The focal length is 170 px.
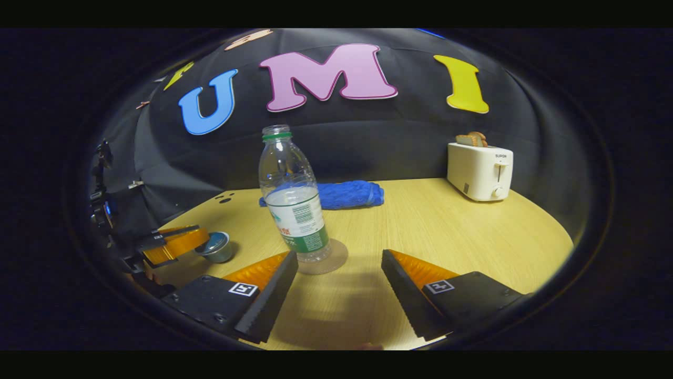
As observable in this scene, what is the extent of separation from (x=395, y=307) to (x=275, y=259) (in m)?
0.148

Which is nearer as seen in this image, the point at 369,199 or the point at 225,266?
the point at 225,266

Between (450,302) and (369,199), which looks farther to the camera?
(369,199)

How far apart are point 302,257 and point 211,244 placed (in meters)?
0.163

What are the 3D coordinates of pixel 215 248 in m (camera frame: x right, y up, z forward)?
(-0.196, -0.081, 0.236)

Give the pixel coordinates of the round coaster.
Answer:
(337, 258)

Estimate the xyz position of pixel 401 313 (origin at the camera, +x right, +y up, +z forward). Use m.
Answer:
(0.078, -0.138, 0.148)

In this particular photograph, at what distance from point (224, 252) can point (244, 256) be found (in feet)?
0.146

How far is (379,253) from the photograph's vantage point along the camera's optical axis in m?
0.255

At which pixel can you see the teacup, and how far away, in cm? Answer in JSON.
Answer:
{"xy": [215, 249], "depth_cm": 23.5}

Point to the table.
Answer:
(473,237)

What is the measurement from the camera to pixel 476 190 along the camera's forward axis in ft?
1.069

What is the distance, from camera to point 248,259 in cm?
27.5

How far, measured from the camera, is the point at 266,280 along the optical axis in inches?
3.82

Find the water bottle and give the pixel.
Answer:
(291,197)

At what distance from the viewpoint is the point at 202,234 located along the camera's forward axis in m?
0.228

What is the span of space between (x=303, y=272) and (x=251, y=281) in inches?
5.93

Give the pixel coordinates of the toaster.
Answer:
(480, 169)

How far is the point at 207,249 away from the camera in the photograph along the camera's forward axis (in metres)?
0.228

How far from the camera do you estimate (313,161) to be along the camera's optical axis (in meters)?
0.554

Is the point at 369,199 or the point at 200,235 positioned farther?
the point at 369,199

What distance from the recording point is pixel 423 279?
3.61 inches
